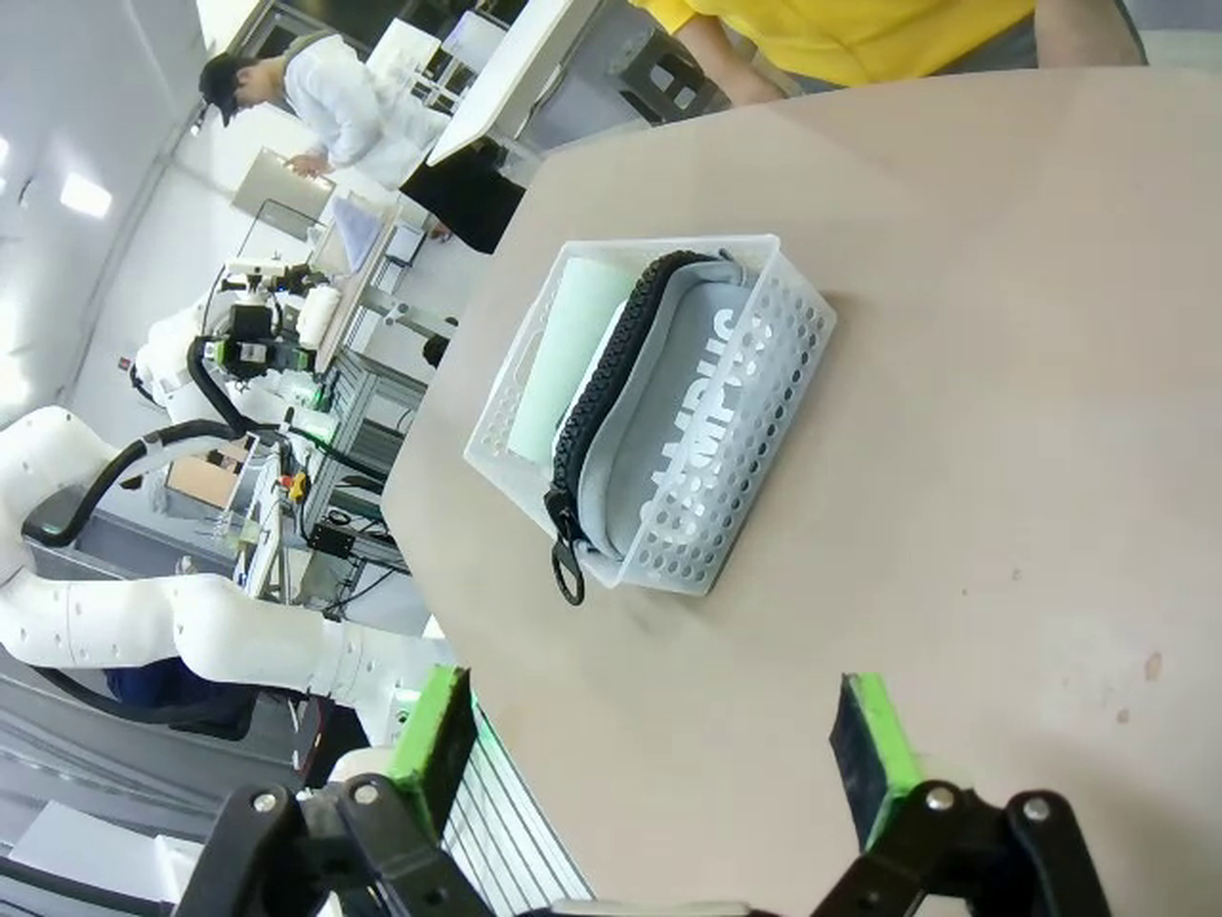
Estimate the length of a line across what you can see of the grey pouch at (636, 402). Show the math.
Real size: about 21.2 cm
Edges: (555, 573), (706, 256)
Apparent size = sqrt((706 - 555)^2 + (573 - 256)^2) = 351 px
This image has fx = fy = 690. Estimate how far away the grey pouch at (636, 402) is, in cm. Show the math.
Depth = focal length * real size / apparent size = 690 * 21.2 / 351 = 41.7 cm
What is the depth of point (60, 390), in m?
3.520
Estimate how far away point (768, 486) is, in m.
0.403
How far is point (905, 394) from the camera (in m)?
0.343
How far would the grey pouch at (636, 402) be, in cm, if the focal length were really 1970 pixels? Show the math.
Depth = focal length * real size / apparent size = 1970 * 21.2 / 351 = 119.0 cm
